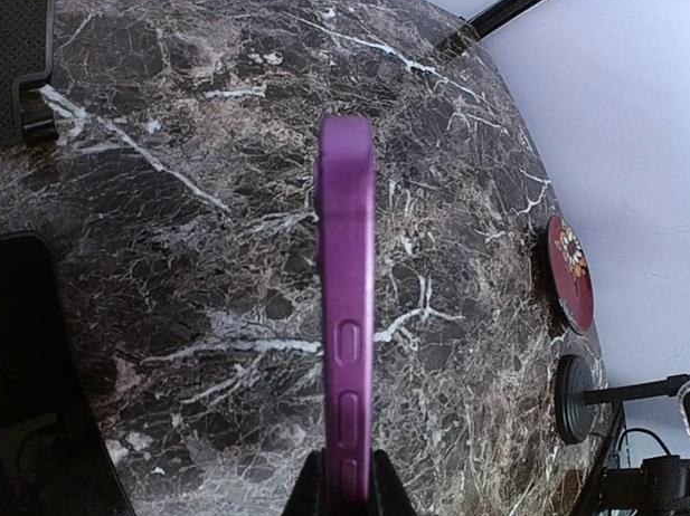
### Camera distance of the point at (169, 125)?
Roughly 183 millimeters.

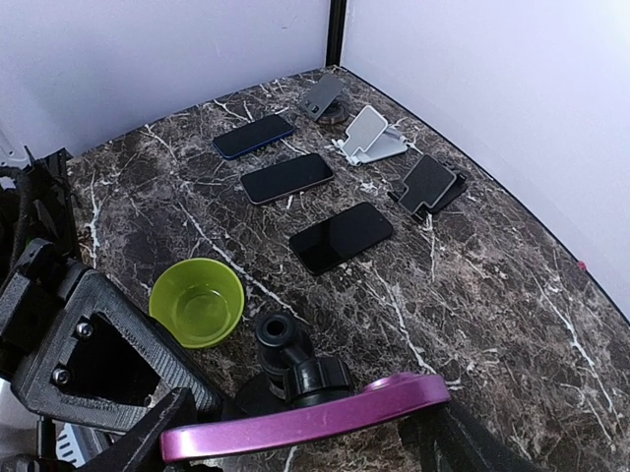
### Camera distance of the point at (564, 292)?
Roughly 444 millimeters.

